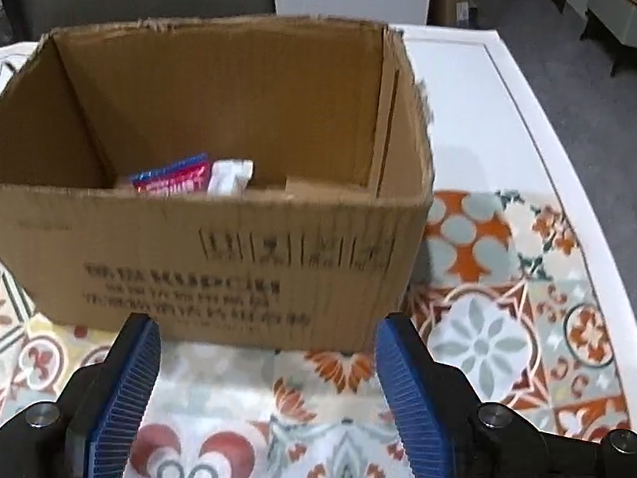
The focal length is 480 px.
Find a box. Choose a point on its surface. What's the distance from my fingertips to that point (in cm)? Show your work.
Where the fingertips would meet: at (271, 325), depth ≈ 12.9 cm
Box: at (314, 99), depth ≈ 31.3 cm
Ahead = object depth - fingertip depth = 31.3 - 12.9 = 18.4 cm
Right of the fingertips ≈ 3.0 cm
Down from the fingertips ≈ -10.0 cm
Straight-line distance = sqrt(ahead^2 + right^2 + down^2) = sqrt(18.4^2 + 3.0^2 + (-10.0)^2) = 21.2 cm
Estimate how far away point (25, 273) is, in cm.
25.1
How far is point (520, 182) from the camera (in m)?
0.375
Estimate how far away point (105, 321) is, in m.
0.286
